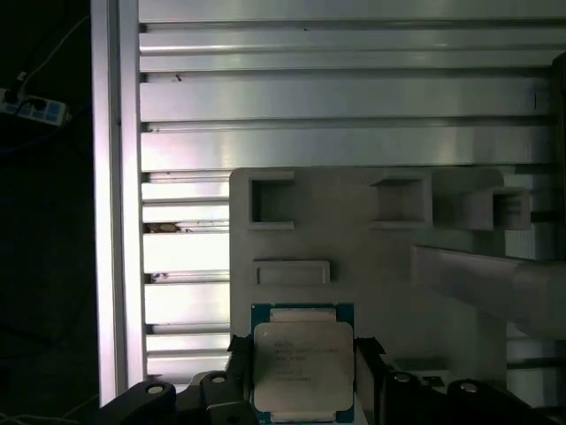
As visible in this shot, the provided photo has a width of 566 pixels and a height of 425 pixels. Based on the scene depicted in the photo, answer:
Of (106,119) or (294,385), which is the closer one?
(294,385)

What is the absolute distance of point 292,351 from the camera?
142mm

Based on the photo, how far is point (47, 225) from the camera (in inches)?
42.06

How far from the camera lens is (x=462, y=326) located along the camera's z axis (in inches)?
10.81

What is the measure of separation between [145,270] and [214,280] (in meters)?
0.055

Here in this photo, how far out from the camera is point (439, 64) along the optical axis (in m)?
0.282

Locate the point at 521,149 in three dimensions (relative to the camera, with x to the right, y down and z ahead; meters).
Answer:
(0.195, -0.055, 0.283)

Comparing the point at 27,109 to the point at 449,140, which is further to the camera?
the point at 27,109

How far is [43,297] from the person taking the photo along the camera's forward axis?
107.0 centimetres

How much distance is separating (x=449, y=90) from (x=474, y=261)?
0.160 m

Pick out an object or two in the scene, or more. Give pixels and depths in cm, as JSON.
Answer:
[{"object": "cpu", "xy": [302, 362], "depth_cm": 14.1}, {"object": "grey fixture plate", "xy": [355, 257], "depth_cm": 27.2}]

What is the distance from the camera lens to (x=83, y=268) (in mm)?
1075

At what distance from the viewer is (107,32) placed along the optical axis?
27.3 centimetres

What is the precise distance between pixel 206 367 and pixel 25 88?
3.920 feet

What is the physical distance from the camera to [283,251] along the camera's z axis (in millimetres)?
270

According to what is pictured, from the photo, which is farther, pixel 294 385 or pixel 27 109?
pixel 27 109

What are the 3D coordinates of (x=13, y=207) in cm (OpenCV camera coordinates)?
(-82.8, -2.8, 106.3)

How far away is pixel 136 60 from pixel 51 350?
1.138 meters
